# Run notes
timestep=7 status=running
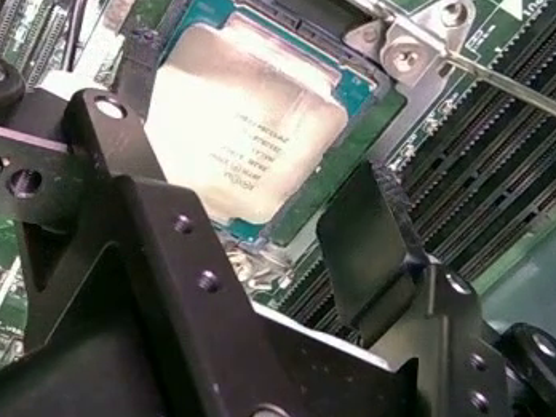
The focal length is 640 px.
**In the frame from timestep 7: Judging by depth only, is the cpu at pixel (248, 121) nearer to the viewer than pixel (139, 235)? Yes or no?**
no

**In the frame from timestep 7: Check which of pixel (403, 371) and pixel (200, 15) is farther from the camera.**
Pixel (200, 15), it's more distant.

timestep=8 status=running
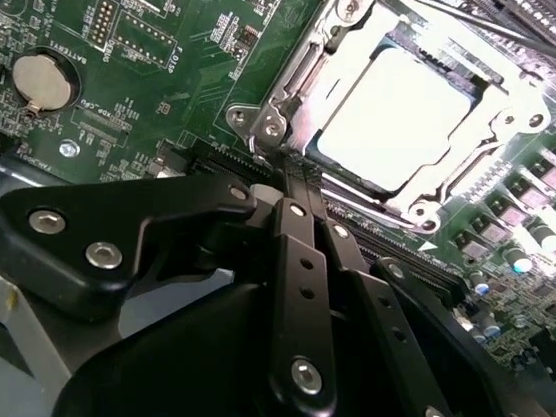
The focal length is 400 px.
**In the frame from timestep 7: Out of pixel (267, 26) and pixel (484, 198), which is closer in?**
Going with pixel (267, 26).

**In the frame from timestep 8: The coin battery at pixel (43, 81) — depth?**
The camera is 0.135 meters from the coin battery at pixel (43, 81).

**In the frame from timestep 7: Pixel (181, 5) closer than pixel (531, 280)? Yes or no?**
yes

